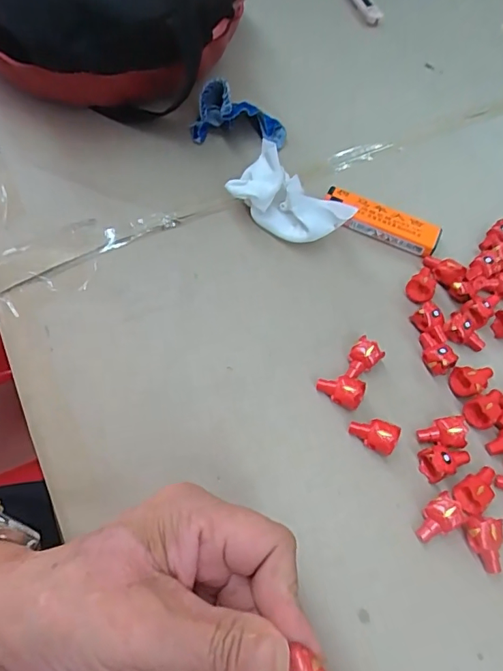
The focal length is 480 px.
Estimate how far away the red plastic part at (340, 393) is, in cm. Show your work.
Endpoints: (316, 389), (365, 389)
Physical span ≈ 2.8 cm
Span in pixels = 365 - 316 = 49 px
Depth = focal length · physical span / span in pixels = 480 · 2.8 / 49 = 27.4 cm
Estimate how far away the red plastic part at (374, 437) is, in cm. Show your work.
Endpoints: (349, 425), (397, 443)
Physical span ≈ 2.8 cm
Span in pixels = √((397 - 349)² + (443 - 425)²) = 51 px
Depth = focal length · physical span / span in pixels = 480 · 2.8 / 51 = 26.4 cm
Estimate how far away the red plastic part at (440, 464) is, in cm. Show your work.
Endpoints: (418, 459), (470, 459)
Physical span ≈ 2.7 cm
Span in pixels = 470 - 418 = 52 px
Depth = focal length · physical span / span in pixels = 480 · 2.7 / 52 = 24.9 cm
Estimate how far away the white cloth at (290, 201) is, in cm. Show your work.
Endpoints: (246, 168), (329, 234)
Physical span ≈ 6.8 cm
Span in pixels = √((329 - 246)² + (234 - 168)²) = 106 px
Depth = focal length · physical span / span in pixels = 480 · 6.8 / 106 = 30.8 cm
